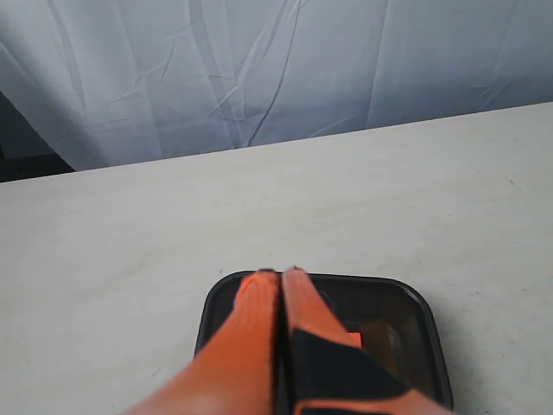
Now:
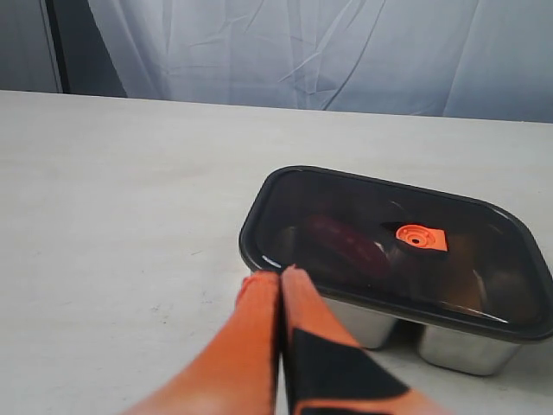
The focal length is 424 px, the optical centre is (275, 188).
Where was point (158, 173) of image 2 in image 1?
[105, 277]
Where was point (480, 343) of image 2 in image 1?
out of view
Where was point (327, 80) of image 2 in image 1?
[253, 107]
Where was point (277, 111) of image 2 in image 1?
[209, 159]
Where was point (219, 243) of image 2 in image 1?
[175, 354]
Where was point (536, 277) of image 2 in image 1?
[435, 366]
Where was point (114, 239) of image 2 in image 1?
[79, 376]
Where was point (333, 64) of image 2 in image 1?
[256, 92]
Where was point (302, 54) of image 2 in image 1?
[224, 89]
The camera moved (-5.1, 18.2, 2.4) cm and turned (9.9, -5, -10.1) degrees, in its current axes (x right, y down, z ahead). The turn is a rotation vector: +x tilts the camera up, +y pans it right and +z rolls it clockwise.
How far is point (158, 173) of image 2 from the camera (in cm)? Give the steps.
Match in image 1: (105, 277)
Lens distortion: small
Corrected for the turn = (105, 277) rotated by (-9.9, 5, 10.1) degrees = (120, 323)
Disparity in y = 323 - 173 = 150 px
Pixels from centre = 323 - 188 = 135 px
Depth = (focal length * move down - pixels from centre * move ahead) / disparity = (424 * 18.2 - 135 * 2.4) / 150 = (7716.8 - 324) / 150 = 7392.8 / 150 = 49.3 cm
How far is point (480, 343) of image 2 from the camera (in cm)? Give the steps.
Match in image 1: out of view, so can't triangulate
Depth by eye ~ 28.0 cm
